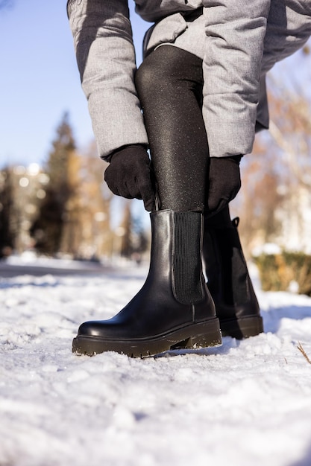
What's the span of the black leather boot at pixel (162, 298) along its longest direction? -> 0.30 metres
Give me the longest visible dimension of the boot sole at pixel (154, 343). -> 0.28 metres
Looking at the picture, what's the actual width of the black glove at pixel (131, 175)? -> 0.09 metres
Please report the distance between the lens and the black glove at pixel (131, 175). -> 1.38 metres
For this image, determine the depth of the boot sole at pixel (154, 343). -> 1.32 metres
